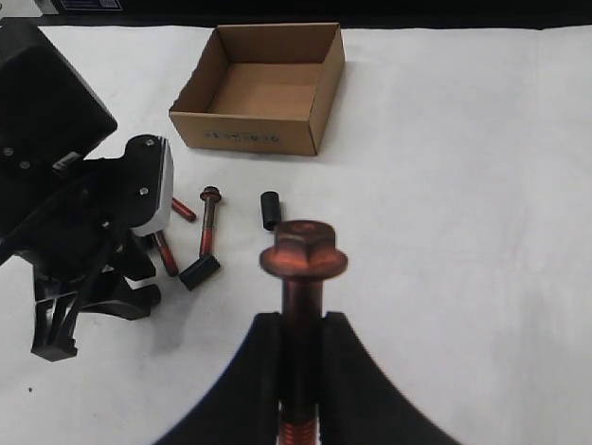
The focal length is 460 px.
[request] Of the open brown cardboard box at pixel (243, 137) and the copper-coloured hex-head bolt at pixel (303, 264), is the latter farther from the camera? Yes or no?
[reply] No
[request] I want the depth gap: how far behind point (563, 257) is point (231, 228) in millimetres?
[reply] 77
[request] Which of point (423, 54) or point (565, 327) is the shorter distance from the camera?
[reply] point (565, 327)
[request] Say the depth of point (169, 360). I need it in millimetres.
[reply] 380
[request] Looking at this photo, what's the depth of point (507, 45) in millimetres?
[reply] 499
